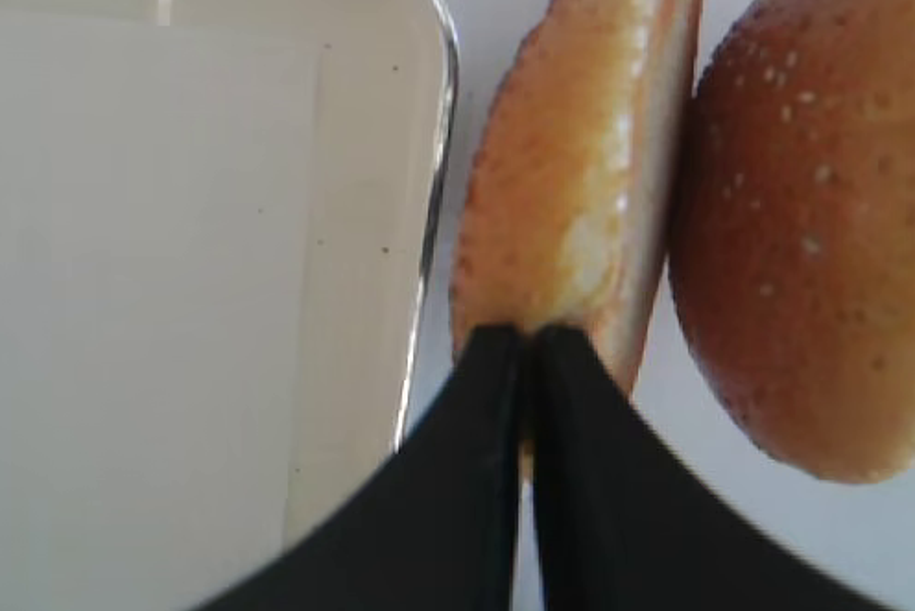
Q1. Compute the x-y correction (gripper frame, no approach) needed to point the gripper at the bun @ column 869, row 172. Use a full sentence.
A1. To line the gripper up with the bun @ column 869, row 172 in its own frame, it should move 4.9 cm right and 2.5 cm up.

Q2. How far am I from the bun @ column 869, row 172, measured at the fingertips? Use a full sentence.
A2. The straight-line distance between the gripper tips and the bun @ column 869, row 172 is 5.7 cm.

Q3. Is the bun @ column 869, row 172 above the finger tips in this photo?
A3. Yes.

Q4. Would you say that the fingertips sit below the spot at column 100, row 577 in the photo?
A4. No.

